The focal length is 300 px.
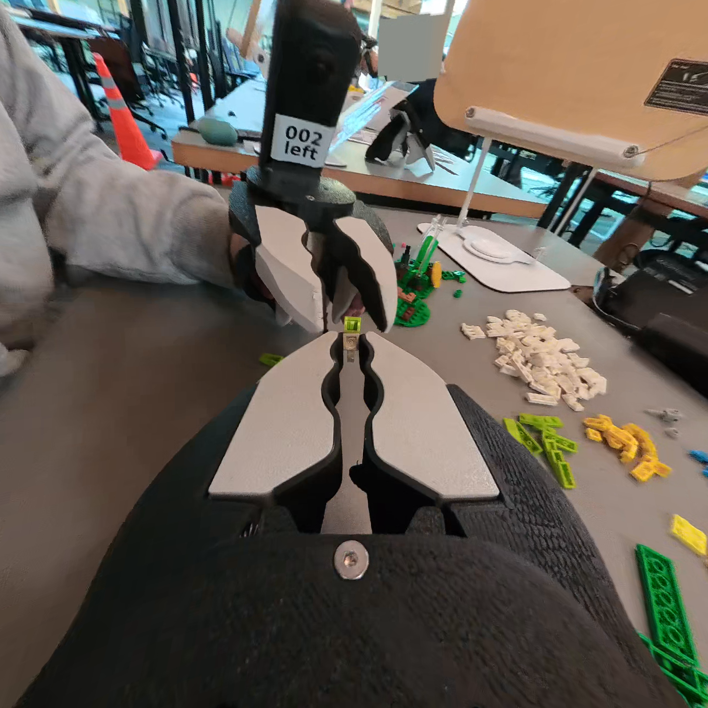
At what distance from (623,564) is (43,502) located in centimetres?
30.4

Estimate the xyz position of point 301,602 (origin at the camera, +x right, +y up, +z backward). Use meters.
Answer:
(-0.008, -0.038, -0.045)

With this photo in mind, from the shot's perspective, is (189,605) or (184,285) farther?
(184,285)

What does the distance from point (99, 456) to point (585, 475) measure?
0.996 feet

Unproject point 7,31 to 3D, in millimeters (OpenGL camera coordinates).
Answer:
(-232, 215, -199)

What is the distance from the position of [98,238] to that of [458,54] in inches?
19.20

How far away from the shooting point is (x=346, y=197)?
20.5 centimetres

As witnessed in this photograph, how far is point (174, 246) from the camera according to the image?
0.250 metres

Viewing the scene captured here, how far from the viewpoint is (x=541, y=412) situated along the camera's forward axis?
0.800 feet

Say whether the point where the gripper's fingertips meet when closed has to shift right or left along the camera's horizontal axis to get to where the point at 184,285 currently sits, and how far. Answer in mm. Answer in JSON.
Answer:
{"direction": "left", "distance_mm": 161}

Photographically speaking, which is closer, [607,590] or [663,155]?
[607,590]

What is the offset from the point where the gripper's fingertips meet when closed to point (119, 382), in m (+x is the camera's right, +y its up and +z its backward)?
(-0.154, -0.027, -0.051)

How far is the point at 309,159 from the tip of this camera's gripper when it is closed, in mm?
148

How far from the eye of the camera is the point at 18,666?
105 millimetres

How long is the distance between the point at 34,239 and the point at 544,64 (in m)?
0.535

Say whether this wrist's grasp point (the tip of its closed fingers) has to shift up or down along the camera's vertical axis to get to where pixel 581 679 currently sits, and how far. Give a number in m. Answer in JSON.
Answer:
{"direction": "down", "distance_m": 0.050}

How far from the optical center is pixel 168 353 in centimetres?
22.1

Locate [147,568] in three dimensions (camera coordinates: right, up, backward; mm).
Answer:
(-36, -38, -52)

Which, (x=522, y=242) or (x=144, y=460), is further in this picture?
(x=522, y=242)

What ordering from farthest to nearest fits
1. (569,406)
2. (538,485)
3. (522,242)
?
(522,242) → (569,406) → (538,485)

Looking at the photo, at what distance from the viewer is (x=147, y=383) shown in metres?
0.199

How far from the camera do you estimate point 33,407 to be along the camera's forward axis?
173 mm

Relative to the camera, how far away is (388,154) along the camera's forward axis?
2.125 ft

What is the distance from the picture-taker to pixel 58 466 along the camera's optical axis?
0.502ft

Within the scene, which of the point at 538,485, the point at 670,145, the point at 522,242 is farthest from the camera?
the point at 522,242

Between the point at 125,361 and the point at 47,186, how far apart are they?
6.09 inches

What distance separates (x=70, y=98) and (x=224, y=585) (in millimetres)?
374
